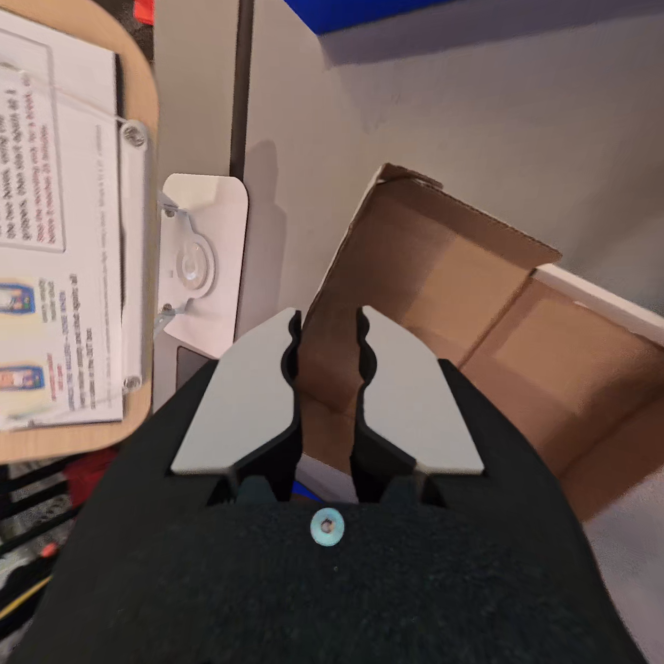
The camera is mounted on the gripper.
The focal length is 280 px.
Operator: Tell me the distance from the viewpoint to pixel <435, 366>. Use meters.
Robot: 0.090 meters
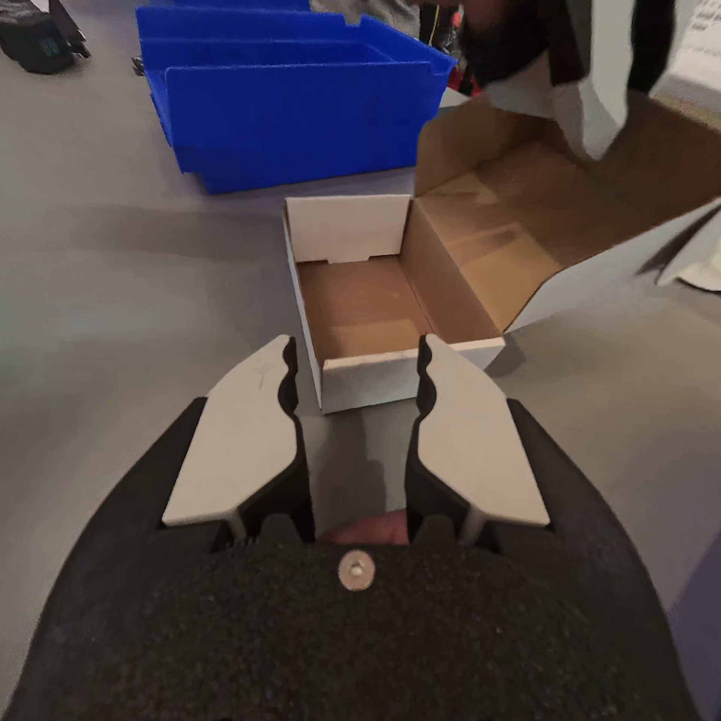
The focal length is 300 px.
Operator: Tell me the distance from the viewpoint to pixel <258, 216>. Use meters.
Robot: 0.306 meters
